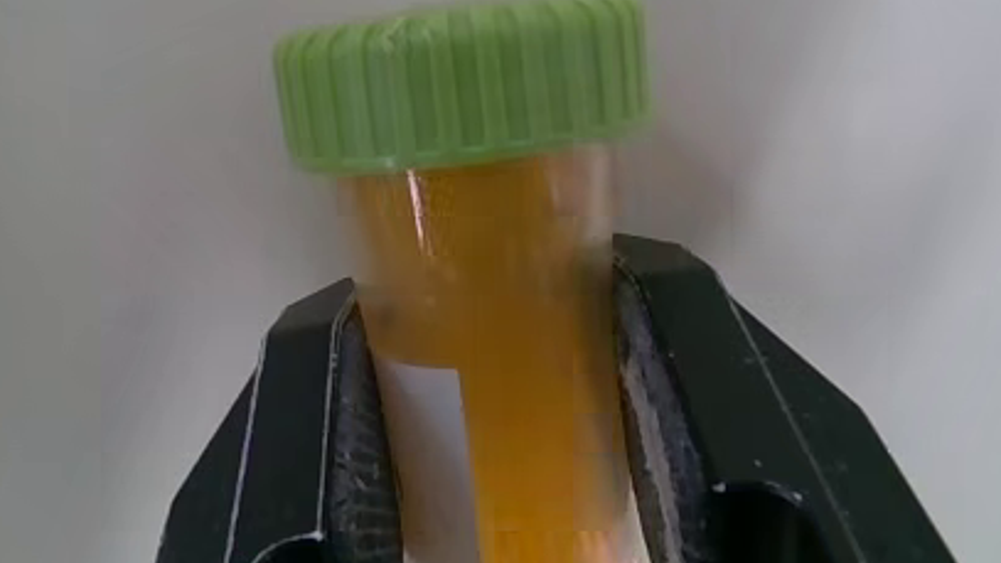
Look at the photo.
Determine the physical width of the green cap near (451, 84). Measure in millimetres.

Around 13 mm

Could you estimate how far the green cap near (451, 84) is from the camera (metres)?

Around 0.077 m

